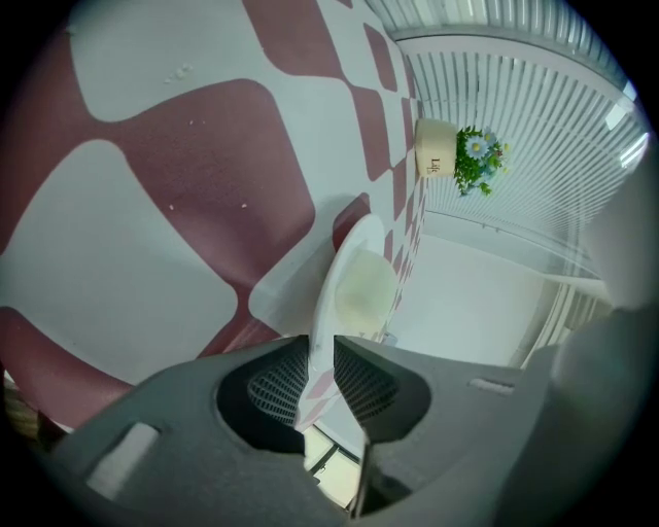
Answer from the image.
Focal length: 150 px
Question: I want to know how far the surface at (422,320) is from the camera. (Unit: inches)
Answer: 87.4

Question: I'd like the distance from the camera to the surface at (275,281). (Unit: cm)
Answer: 8.9

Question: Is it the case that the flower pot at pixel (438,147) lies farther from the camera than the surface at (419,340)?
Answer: no

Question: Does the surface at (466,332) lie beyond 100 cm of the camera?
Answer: yes

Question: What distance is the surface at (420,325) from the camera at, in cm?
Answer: 223.8

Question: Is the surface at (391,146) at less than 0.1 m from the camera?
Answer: no

